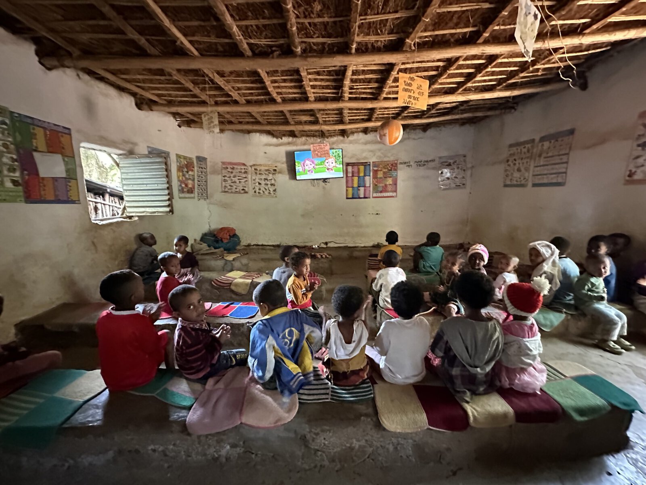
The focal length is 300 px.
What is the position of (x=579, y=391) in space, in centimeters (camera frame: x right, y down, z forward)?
(166, 96, 197)

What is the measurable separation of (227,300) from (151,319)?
2418 millimetres

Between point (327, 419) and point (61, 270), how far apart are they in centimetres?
342

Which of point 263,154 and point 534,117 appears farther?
point 263,154

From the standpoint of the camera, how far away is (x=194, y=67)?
3.17m

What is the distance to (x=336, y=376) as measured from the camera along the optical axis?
206 cm

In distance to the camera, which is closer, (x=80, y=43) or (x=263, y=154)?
(x=80, y=43)

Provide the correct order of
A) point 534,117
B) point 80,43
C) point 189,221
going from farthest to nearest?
1. point 189,221
2. point 534,117
3. point 80,43

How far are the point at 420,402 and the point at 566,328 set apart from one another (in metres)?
2.61

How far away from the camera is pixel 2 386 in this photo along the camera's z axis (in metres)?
2.09

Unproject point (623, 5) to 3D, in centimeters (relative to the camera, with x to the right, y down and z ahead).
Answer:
(254, -201, 258)

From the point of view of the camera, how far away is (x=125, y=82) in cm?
377

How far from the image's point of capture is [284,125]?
6035mm

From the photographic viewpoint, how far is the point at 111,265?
160 inches

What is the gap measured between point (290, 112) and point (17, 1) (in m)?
3.51

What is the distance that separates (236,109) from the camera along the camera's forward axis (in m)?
4.66

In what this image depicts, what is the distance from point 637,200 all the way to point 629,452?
9.28 feet

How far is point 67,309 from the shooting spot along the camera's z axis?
3.35 metres

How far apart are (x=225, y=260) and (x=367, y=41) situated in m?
4.16

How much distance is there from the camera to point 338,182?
715cm

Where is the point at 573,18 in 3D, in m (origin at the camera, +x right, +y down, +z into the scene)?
(2.29, -2.05, 2.79)

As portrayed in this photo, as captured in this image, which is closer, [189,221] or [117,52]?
[117,52]

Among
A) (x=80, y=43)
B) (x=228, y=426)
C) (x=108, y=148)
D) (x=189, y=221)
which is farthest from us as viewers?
(x=189, y=221)
